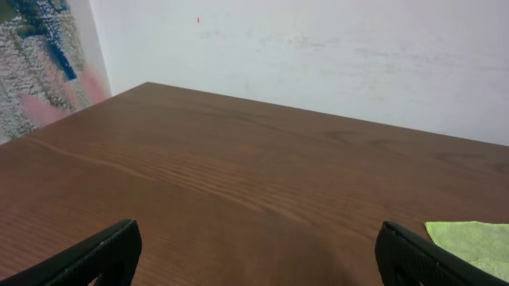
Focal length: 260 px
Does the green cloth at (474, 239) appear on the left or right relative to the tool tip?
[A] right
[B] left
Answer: A
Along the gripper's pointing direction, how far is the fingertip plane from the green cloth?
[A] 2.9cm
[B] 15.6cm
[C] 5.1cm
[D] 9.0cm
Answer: B
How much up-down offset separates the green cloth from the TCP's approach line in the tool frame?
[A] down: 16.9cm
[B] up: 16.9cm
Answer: A
